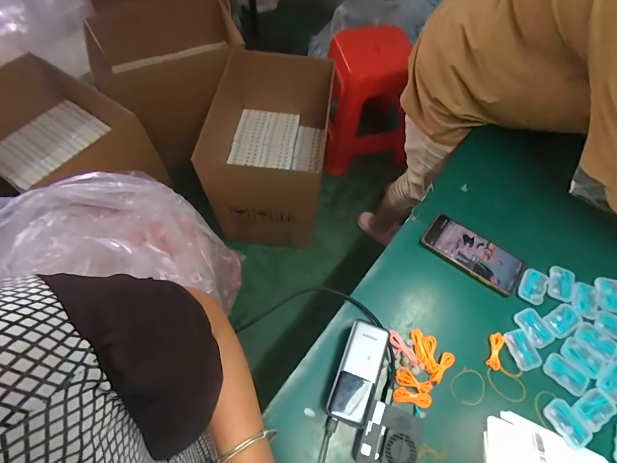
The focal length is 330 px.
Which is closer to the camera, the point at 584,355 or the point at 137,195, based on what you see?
the point at 584,355

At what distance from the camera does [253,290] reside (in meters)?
1.42

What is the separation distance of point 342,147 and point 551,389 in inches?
47.41

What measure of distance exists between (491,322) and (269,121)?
1195 millimetres

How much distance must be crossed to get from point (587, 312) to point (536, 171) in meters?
0.31

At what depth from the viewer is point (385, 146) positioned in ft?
5.00

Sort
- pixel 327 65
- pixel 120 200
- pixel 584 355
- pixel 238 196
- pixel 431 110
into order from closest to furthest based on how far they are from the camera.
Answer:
pixel 584 355 < pixel 431 110 < pixel 120 200 < pixel 238 196 < pixel 327 65

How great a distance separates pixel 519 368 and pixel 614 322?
0.583ft

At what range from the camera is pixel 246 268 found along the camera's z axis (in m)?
1.44

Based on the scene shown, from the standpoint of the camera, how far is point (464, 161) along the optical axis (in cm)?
66.7

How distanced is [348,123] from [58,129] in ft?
4.20

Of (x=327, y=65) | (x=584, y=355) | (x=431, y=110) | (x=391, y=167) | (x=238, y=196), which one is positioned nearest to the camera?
(x=584, y=355)

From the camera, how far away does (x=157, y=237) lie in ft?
3.36

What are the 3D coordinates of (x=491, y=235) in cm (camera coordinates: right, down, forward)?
(34.6, 0.7, 63.1)

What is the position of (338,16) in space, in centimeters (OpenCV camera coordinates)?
(12.0, -86.6, 134.3)

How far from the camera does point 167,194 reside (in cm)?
96.1

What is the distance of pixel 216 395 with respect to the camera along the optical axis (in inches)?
10.77

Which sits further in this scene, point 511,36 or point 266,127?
point 266,127

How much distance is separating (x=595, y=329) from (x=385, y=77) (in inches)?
41.45

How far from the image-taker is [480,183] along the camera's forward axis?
661 millimetres

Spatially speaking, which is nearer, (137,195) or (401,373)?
(401,373)

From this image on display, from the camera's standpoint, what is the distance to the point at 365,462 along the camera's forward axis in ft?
1.36

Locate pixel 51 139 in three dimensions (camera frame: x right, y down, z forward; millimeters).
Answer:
(-1132, -405, 1471)
